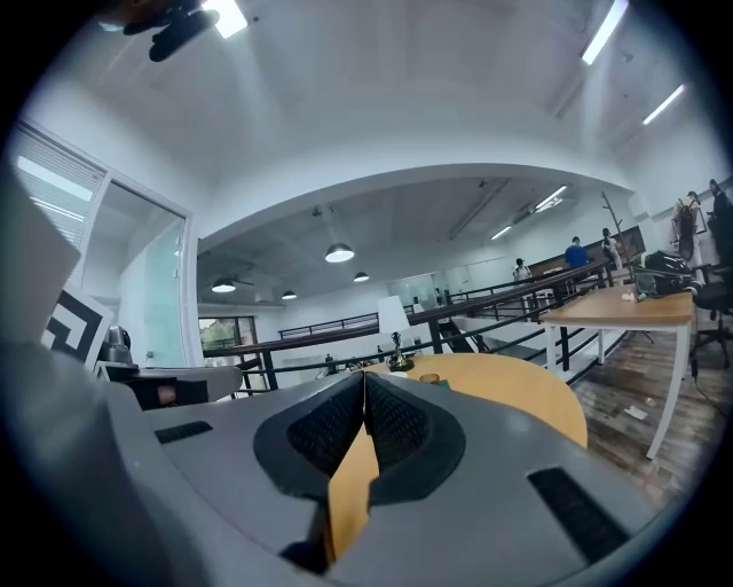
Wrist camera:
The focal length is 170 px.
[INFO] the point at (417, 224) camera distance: 192 in
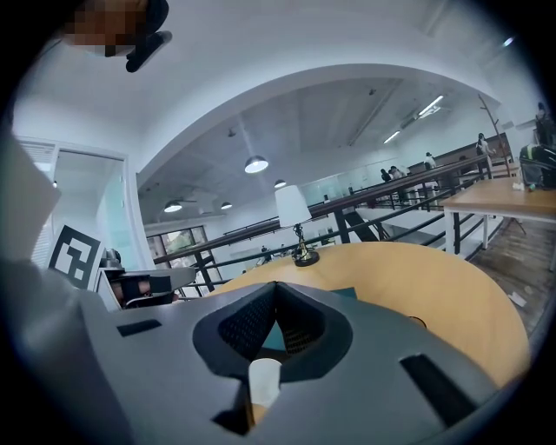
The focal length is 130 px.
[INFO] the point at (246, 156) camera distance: 166 in
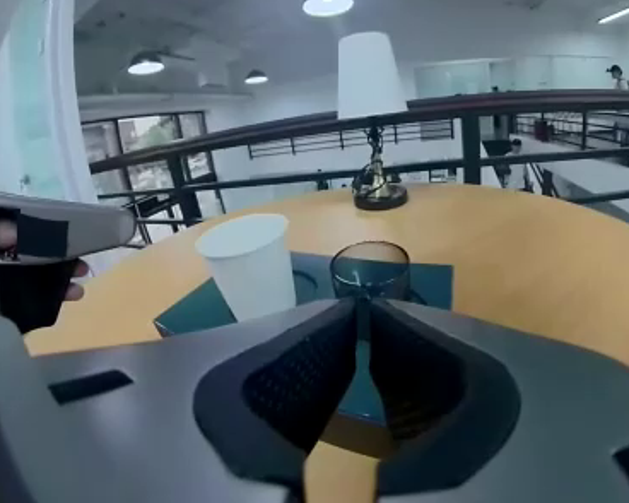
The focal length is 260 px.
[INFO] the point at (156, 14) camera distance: 106 in
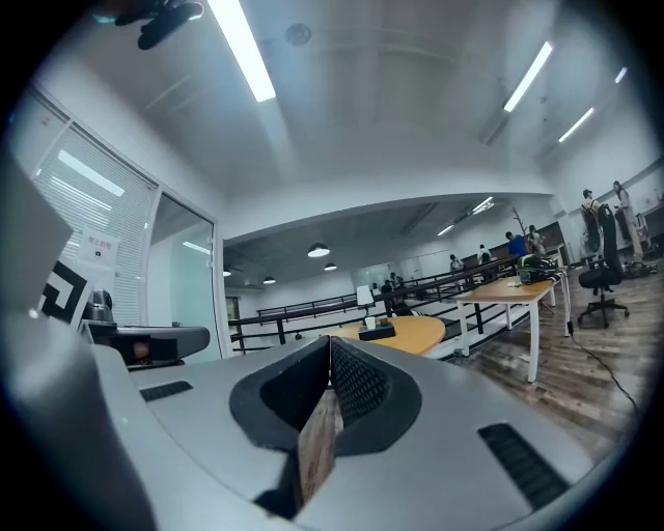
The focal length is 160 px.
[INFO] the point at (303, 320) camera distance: 258 in
